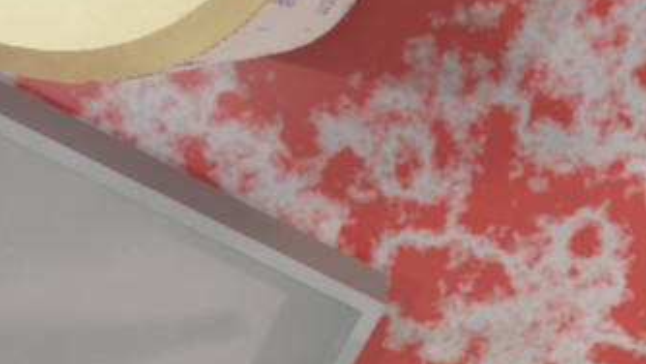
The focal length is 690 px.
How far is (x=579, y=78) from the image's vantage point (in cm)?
19.7

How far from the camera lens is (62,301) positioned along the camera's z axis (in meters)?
0.23

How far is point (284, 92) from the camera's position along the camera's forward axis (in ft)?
0.68

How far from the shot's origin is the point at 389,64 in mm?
202

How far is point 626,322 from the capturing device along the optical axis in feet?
0.69

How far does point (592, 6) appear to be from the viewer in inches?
7.57

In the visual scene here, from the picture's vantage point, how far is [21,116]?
0.20 m

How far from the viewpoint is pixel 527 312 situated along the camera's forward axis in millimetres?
213
